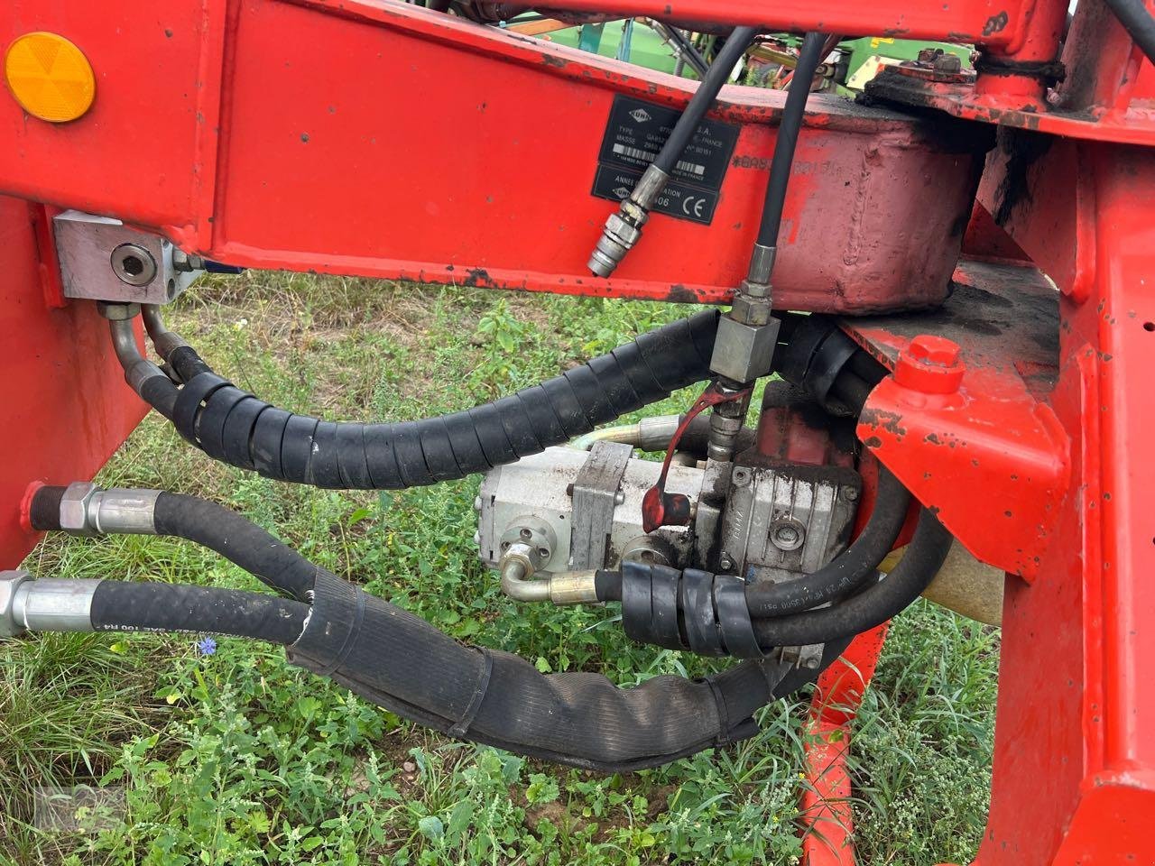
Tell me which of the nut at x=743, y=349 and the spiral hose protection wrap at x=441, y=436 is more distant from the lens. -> the spiral hose protection wrap
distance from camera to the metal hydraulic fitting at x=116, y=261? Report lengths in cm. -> 105.8 centimeters
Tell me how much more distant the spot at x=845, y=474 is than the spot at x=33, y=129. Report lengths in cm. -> 18.2 centimeters
